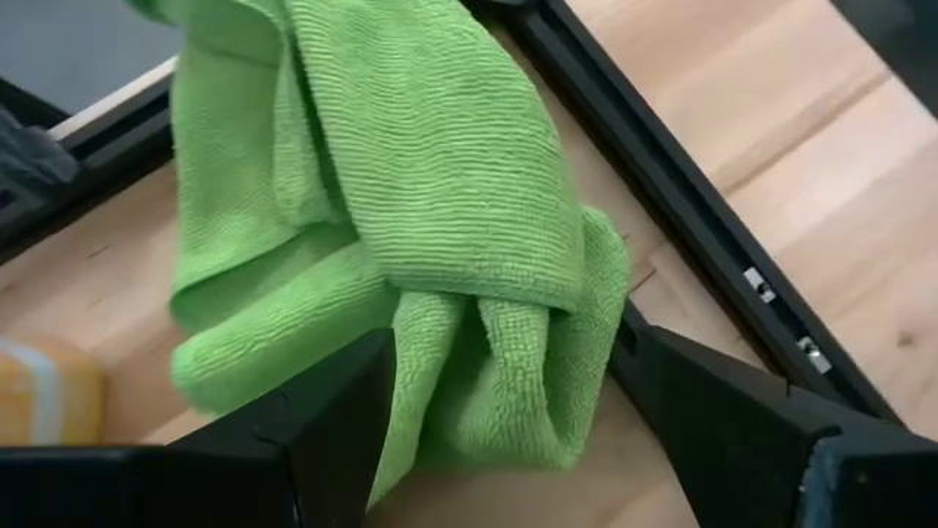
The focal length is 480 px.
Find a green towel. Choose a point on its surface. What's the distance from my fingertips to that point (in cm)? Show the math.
Where the fingertips would meet: pixel (524, 344), depth ≈ 10.9 cm
Green towel: pixel (383, 211), depth ≈ 15.5 cm
Ahead = object depth - fingertip depth = 15.5 - 10.9 = 4.6 cm
Right of the fingertips ≈ -4.1 cm
Down from the fingertips ≈ -3.5 cm
Distance = √(ahead² + right² + down²) = √(4.6² + (-4.1)² + (-3.5)²) = 7.1 cm
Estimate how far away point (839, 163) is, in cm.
20.8
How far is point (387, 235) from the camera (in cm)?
15.4
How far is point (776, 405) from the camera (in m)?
0.068
